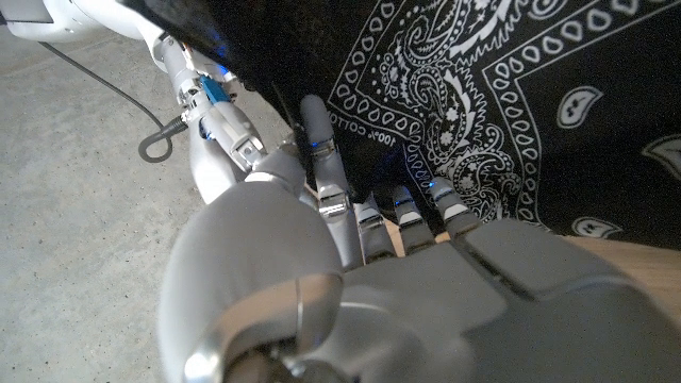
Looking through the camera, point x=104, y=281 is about 586 millimetres away.
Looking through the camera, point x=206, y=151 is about 198 millimetres away.
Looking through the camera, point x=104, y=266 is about 593 millimetres away.
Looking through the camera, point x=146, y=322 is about 591 millimetres away.
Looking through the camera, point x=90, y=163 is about 633 millimetres away.
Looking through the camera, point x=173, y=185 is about 669 millimetres away.
